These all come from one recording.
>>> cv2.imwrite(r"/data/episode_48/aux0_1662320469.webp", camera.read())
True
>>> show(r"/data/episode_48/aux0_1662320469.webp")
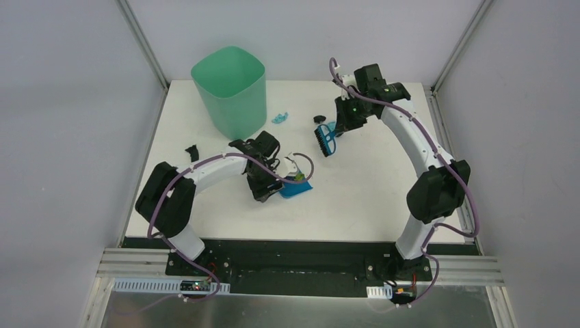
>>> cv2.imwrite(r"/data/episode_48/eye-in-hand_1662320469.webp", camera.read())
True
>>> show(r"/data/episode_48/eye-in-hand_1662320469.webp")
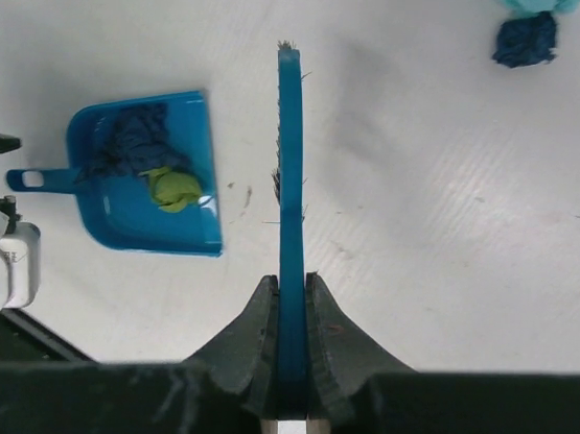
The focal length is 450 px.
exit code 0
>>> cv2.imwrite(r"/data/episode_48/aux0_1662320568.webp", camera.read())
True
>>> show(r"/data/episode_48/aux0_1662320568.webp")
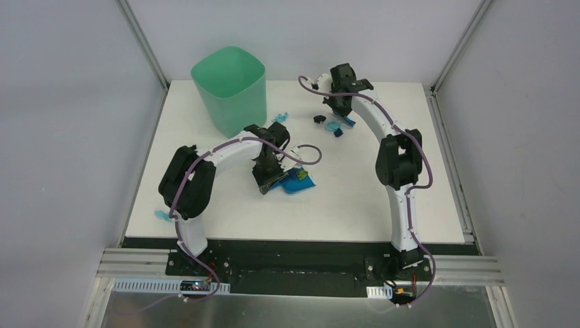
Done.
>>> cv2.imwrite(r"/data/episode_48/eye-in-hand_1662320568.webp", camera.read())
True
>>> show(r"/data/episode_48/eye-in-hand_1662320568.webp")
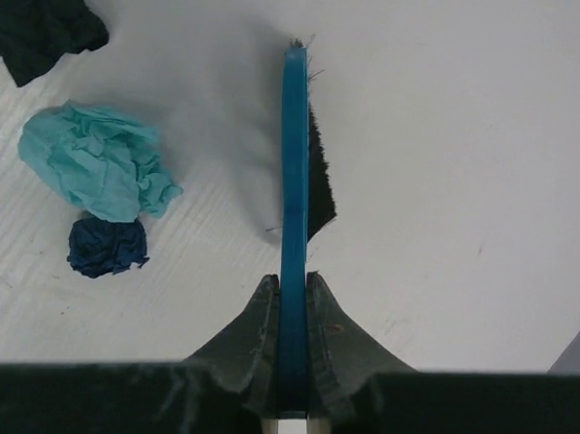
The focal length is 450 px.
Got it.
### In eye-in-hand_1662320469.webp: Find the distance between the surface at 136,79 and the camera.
Estimated at 35.0 cm.

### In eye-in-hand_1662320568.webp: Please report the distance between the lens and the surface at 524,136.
Roughly 28.6 cm from the viewpoint.

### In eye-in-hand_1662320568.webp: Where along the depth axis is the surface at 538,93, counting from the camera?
Maybe 27.9 cm.

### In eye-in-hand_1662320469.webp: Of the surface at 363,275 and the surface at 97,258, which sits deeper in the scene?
The surface at 97,258, I'd say.

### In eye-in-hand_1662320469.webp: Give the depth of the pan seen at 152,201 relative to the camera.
Maybe 37.3 cm.

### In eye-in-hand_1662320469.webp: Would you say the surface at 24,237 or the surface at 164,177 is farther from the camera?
The surface at 164,177 is deeper.

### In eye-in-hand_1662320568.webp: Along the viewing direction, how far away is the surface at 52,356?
Its depth is about 22.1 cm.

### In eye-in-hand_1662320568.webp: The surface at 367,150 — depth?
I'd say 24.8 cm.

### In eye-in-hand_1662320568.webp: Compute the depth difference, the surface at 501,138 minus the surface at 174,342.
Close to 3.7 cm.

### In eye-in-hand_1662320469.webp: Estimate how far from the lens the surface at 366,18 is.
Somewhere near 29.4 cm.

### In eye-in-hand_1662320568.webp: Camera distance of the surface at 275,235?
Depth: 24.4 cm.

